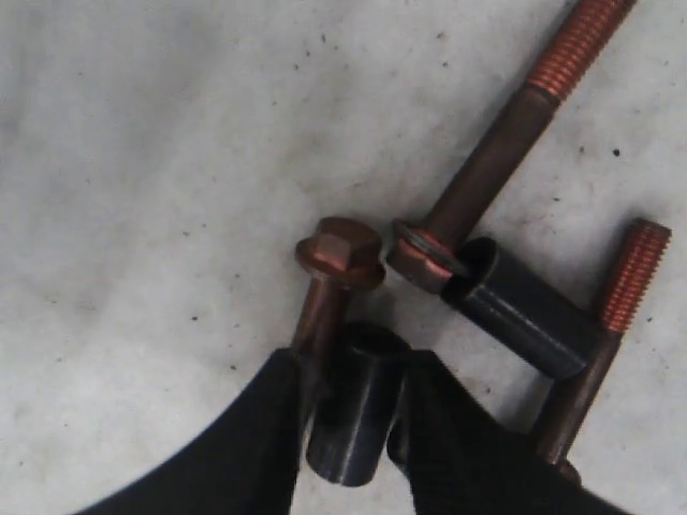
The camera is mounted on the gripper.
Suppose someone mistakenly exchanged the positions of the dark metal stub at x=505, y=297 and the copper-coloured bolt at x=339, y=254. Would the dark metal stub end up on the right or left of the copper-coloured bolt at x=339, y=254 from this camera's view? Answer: Left
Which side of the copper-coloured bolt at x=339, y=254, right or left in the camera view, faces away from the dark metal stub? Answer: Left
